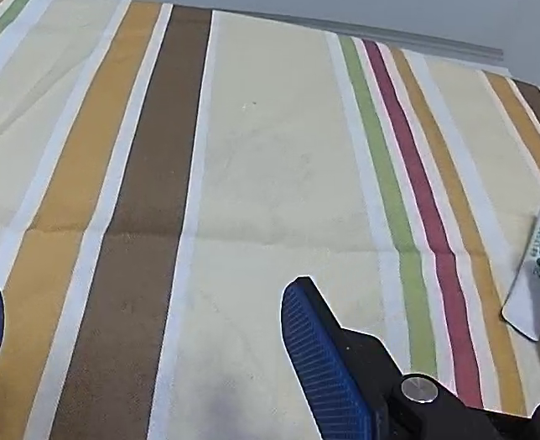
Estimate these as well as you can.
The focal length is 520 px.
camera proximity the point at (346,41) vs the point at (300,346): The point at (300,346)
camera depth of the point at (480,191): 27.9 cm
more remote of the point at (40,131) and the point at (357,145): The point at (357,145)
